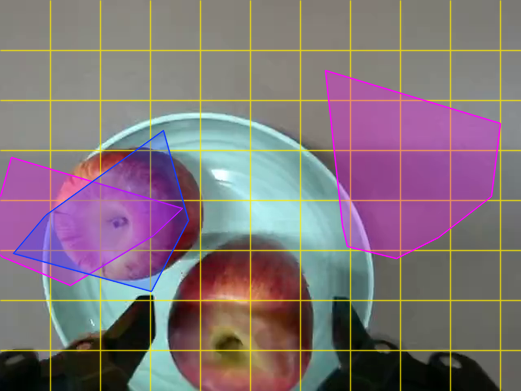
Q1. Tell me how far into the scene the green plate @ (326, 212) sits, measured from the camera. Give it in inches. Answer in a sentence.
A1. The distance between the lens and the green plate @ (326, 212) is 7.2 in.

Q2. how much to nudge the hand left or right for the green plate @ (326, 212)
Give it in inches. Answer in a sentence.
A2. The side offset from the fingertips to the green plate @ (326, 212) works out to 1.8 in right.

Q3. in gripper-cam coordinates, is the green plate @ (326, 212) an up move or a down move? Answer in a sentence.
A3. Per the wrist feed, pointing the jaws at the green plate @ (326, 212) needs a move up.

